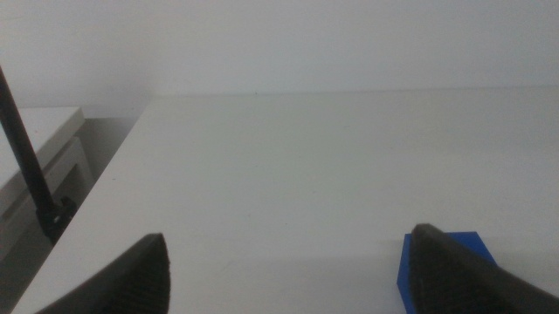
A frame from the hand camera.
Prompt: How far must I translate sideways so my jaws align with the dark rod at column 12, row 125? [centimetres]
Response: left by 27.1

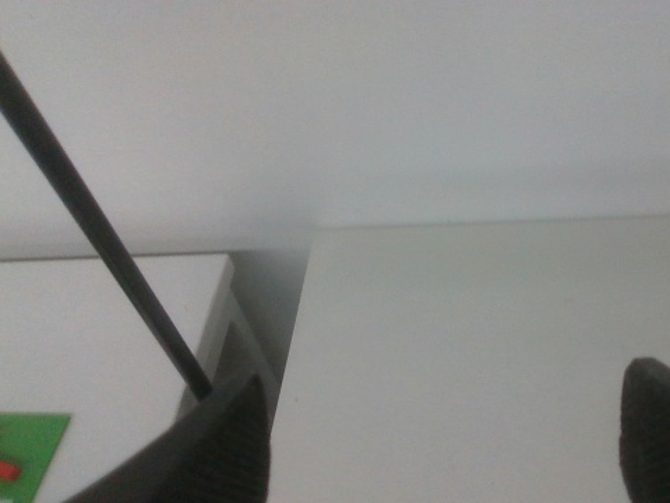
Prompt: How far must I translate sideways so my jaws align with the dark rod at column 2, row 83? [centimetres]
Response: left by 24.7

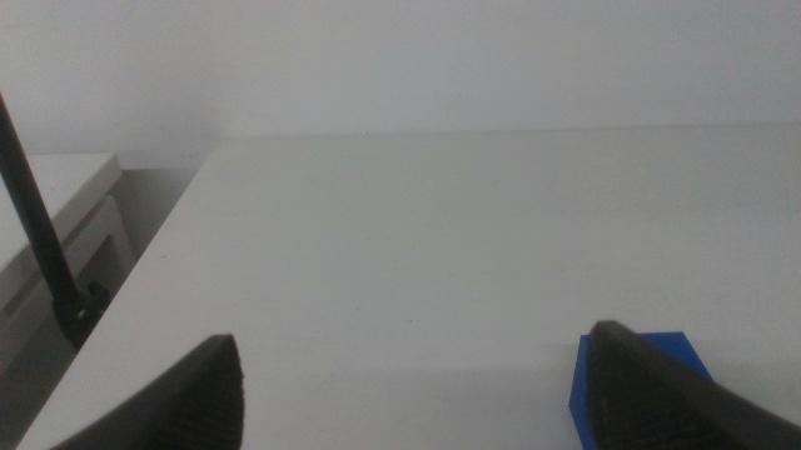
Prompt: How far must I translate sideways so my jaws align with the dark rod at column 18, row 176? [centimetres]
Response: left by 27.1

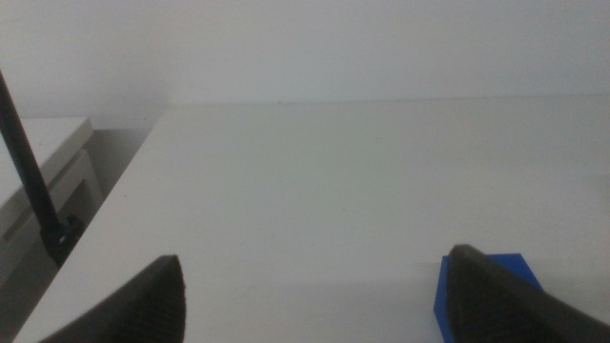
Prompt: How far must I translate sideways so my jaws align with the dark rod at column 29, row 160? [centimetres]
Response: left by 26.2

